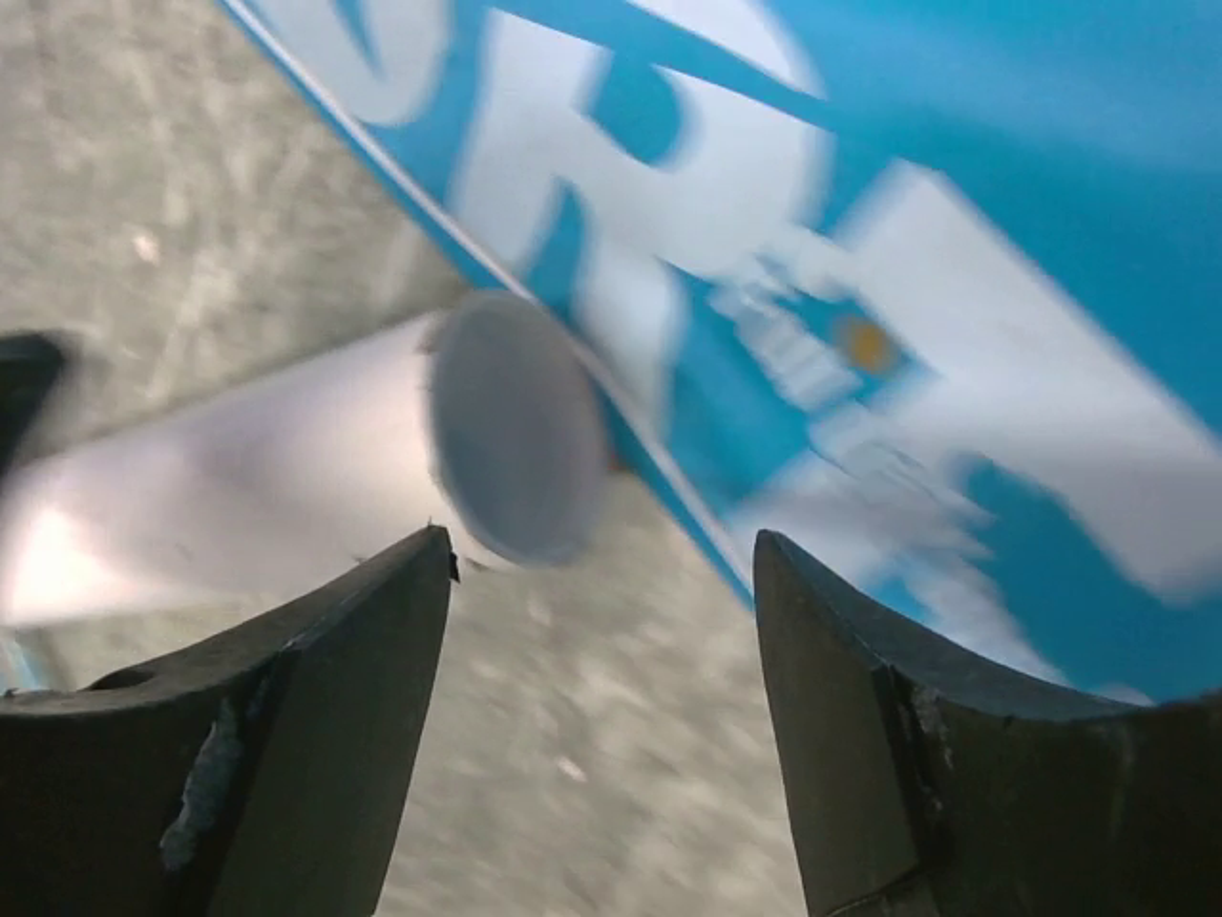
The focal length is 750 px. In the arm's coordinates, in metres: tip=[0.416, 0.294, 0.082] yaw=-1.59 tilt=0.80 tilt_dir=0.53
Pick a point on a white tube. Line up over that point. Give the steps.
White tube: at (455, 421)
Spot straight below the gripper: (695, 492)
Gap right in the picture ≈ -0.035 m
Gap up in the picture ≈ 0.022 m
Picture right, in the arm's axes = (cos(yaw), sin(yaw)) = (cos(-1.59), sin(-1.59)) = (-0.019, -1.000)
Picture up, in the arm's axes = (-sin(yaw), cos(yaw)) = (1.000, -0.019)
Move = gap right * picture right + gap up * picture up = -0.035 * (-0.019, -1.000) + 0.022 * (1.000, -0.019) = (0.023, 0.035) m
New position = tip + move = (0.416, 0.294) + (0.023, 0.035) = (0.439, 0.329) m
Length of the move = sqrt(0.023^2 + 0.035^2) = 0.042 m
Lined up before moving (within 0.02 m)? 0.042 >= 0.02, so no
